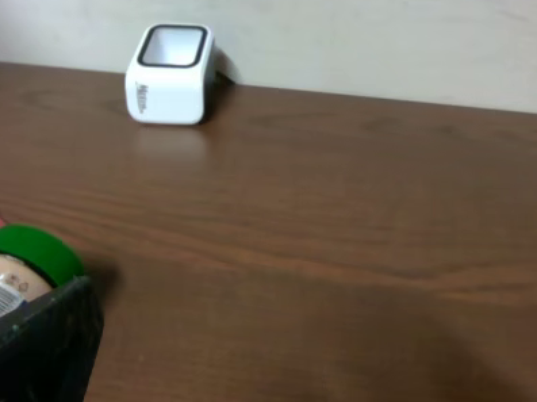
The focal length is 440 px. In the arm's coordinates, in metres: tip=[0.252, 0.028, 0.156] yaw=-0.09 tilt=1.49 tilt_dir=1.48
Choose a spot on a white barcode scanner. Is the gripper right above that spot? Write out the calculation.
White barcode scanner: at (169, 72)
Going straight down, the gripper lands: below the picture
Gap right in the picture ~ -0.166 m
Gap up in the picture ~ 0.399 m
Picture right, in the arm's axes = (cos(yaw), sin(yaw)) = (cos(-0.09), sin(-0.09)) = (0.996, -0.090)
Picture up, in the arm's axes = (-sin(yaw), cos(yaw)) = (0.090, 0.996)
Move = gap right * picture right + gap up * picture up = -0.166 * (0.996, -0.090) + 0.399 * (0.090, 0.996) = (-0.129, 0.412) m
Target = tip + move = (0.252, 0.028) + (-0.129, 0.412) = (0.123, 0.440) m
Distance to move = sqrt((-0.129)**2 + 0.412**2) = 0.432 m
Lined up (within 0.02 m)? 0.432 >= 0.02, so no
